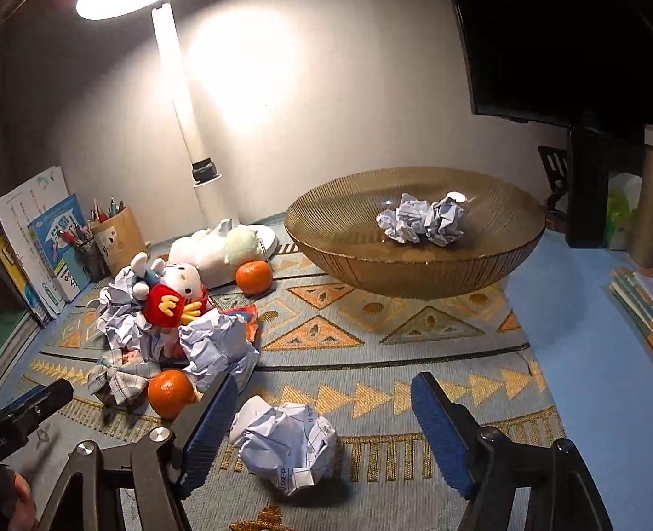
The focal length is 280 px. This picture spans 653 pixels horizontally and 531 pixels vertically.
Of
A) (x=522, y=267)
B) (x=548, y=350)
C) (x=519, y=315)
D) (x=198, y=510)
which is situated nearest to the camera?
(x=198, y=510)

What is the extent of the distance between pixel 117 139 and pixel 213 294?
40.6cm

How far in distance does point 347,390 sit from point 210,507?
0.410 feet

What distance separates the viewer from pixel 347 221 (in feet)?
1.225

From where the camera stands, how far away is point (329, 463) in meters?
0.129

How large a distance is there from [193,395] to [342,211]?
0.934 ft

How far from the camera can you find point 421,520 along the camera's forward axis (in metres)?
0.096

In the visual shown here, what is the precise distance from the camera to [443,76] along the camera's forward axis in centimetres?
32.1

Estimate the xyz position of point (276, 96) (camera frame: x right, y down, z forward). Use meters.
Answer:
(-0.073, -0.257, 0.368)

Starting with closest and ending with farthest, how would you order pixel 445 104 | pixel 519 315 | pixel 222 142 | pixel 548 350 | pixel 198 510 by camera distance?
pixel 198 510 → pixel 548 350 → pixel 519 315 → pixel 445 104 → pixel 222 142

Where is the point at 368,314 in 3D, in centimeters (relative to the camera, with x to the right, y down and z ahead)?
(3.8, 4.4, 24.8)

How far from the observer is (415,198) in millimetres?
387

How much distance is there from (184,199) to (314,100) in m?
0.287

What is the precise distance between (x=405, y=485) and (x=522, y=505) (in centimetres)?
7.3

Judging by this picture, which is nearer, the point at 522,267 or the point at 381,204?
the point at 522,267

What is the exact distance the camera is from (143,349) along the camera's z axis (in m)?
0.212

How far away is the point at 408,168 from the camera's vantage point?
1.268 ft

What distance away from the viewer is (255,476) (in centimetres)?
13.4

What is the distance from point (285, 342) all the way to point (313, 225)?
0.495 ft

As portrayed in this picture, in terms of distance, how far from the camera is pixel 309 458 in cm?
12.5

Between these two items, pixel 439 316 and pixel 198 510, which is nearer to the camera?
pixel 198 510

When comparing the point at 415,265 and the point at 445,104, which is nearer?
the point at 415,265

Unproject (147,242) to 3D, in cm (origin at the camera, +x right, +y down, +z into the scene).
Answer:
(-38.1, -6.0, 52.1)
